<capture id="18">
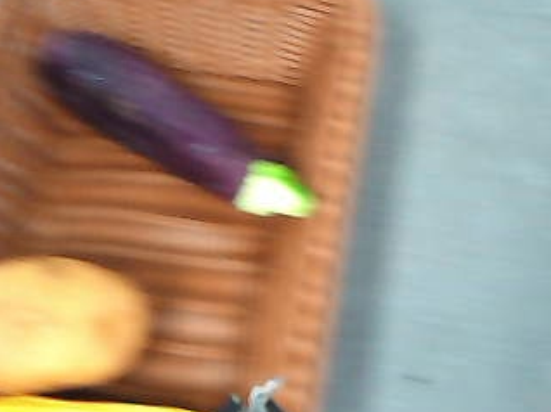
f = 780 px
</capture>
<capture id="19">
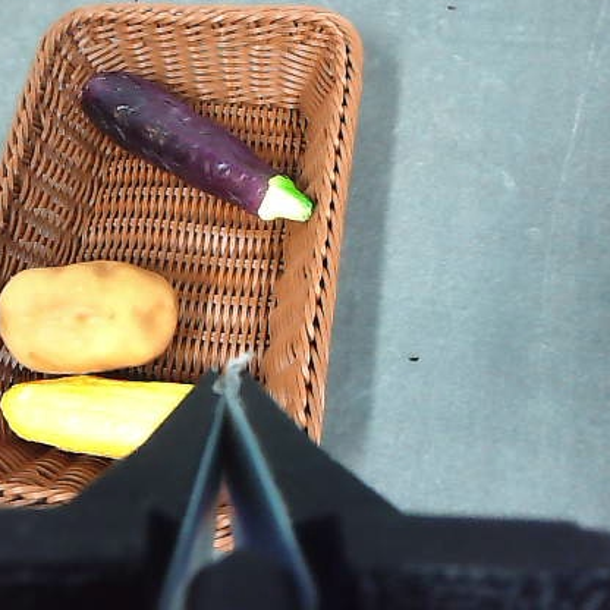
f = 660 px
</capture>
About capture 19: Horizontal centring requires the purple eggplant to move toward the right.
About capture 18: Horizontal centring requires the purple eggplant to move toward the right.
